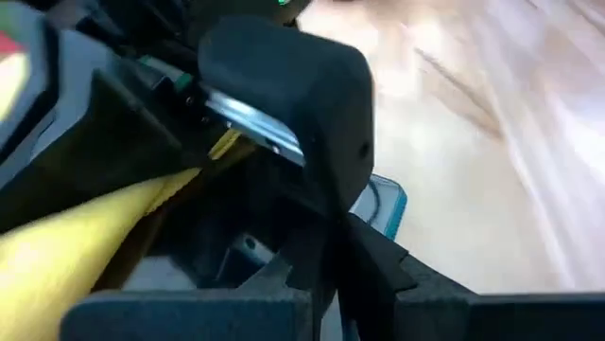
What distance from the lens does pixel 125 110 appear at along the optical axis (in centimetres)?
8.5

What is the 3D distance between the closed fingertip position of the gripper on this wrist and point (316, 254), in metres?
0.037

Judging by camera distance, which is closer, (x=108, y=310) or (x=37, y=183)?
(x=108, y=310)

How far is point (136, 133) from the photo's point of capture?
90 mm

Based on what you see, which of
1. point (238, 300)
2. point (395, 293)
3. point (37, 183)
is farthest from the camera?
point (37, 183)

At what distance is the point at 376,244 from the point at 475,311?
0.143 ft

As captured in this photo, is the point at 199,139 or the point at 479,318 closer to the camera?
the point at 479,318

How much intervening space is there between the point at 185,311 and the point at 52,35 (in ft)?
0.316

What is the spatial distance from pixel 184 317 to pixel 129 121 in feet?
0.235

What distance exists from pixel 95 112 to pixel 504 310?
9.9cm

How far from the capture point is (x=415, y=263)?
6.9 cm

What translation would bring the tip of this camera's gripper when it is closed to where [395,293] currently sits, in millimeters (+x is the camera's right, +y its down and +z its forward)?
(7, 3, -52)

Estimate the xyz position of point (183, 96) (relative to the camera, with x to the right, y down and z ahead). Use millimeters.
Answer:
(-36, -23, 92)

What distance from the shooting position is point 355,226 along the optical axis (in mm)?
92

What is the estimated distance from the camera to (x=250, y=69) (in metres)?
0.068

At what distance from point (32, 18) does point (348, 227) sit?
0.106 meters

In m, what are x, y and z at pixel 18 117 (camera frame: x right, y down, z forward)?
(-0.083, -0.016, 0.087)

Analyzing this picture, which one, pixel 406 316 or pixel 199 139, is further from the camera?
pixel 199 139

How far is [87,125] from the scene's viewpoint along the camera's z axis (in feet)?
0.276

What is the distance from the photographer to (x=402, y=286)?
5.9 centimetres

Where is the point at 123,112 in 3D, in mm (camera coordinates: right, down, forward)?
(-51, -17, 86)

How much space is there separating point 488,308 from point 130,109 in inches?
3.66

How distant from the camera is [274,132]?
88 mm

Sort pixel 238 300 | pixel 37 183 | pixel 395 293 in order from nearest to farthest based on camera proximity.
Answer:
pixel 238 300 → pixel 395 293 → pixel 37 183

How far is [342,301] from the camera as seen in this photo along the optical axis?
0.093 m
